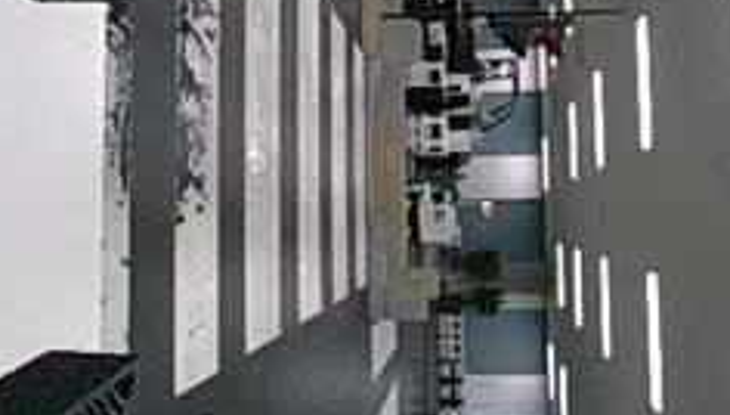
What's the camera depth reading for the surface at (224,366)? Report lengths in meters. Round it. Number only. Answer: 2.9
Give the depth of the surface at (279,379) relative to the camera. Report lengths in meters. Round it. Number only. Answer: 3.7
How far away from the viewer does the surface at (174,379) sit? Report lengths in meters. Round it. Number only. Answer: 2.5
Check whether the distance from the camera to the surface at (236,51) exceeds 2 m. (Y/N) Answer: Y
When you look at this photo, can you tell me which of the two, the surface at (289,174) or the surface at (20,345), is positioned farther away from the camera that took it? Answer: surface at (289,174)
